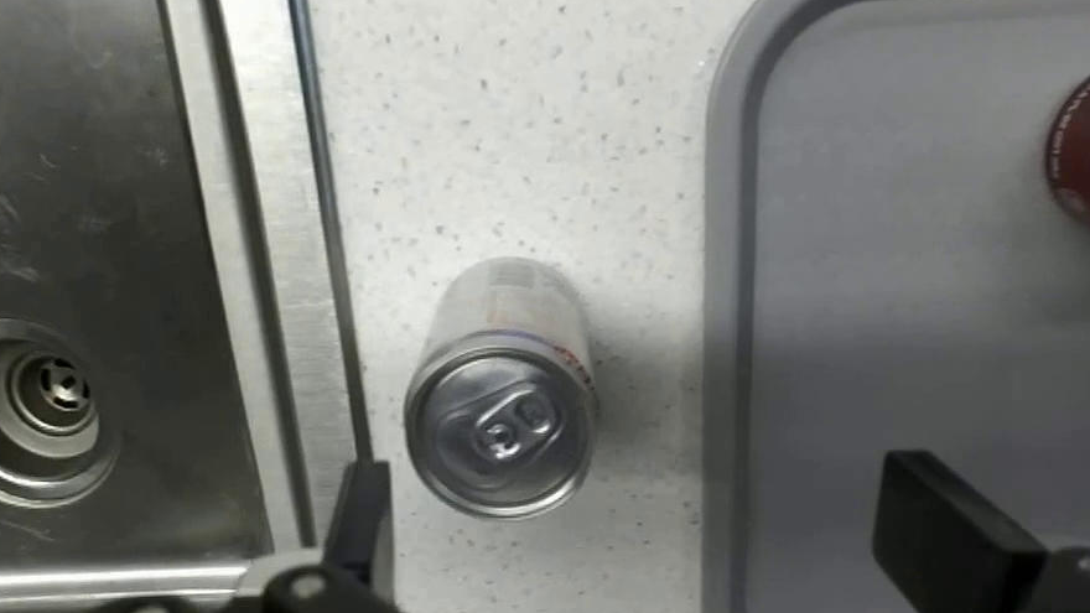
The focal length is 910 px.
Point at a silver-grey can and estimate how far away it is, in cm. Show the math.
Position in the image: (503, 404)
Endpoints: (414, 376), (596, 399)
Apparent size = √((596 − 414)² + (399 − 376)²) = 183 px
True size ≈ 5.2 cm
Depth = focal length × true size / apparent size = 910 × 5.2 / 183 = 25.9 cm
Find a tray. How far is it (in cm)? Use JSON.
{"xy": [933, 321], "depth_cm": 33.7}
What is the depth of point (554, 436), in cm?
25.7
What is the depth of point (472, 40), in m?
0.32
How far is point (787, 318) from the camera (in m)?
0.34
